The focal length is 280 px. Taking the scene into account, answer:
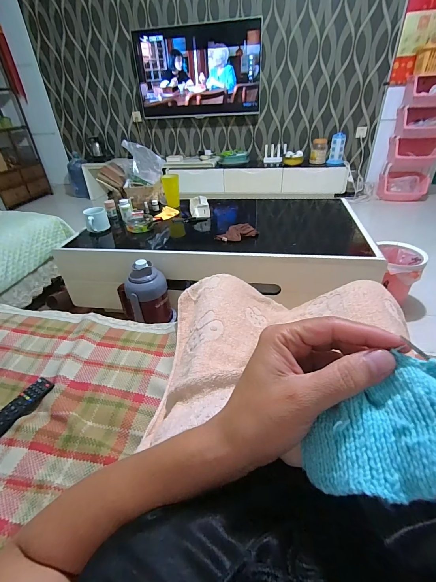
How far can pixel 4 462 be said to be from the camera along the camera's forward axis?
460mm

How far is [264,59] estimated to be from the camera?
7.352ft

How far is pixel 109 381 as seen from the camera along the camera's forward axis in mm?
575

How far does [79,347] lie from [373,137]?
8.972 feet

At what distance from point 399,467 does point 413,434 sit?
0.058 ft

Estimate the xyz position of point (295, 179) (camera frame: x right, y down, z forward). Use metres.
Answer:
(0.708, -1.019, 2.587)

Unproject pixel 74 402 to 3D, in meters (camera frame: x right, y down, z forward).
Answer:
(-0.273, 0.212, 0.537)

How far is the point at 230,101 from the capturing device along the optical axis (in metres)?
2.429

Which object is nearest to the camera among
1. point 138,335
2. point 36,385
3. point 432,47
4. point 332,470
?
point 332,470

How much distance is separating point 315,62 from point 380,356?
2.820 m

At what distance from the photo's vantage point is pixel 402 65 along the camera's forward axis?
6.598ft

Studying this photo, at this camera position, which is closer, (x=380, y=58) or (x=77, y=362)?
(x=77, y=362)

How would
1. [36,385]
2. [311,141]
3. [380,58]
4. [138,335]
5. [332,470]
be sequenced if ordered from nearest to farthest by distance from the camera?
[332,470]
[36,385]
[138,335]
[380,58]
[311,141]

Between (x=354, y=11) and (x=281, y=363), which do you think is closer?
(x=281, y=363)

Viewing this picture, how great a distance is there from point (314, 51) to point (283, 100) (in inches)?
14.45

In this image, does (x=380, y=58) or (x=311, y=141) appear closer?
(x=380, y=58)

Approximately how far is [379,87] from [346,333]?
2795mm

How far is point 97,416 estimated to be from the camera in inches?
20.32

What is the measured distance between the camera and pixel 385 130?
225.4cm

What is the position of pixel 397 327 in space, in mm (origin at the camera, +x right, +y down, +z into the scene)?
(338, 68, 530)

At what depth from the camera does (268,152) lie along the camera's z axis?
2625 mm

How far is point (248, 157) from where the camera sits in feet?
8.502

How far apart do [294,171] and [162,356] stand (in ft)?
7.884
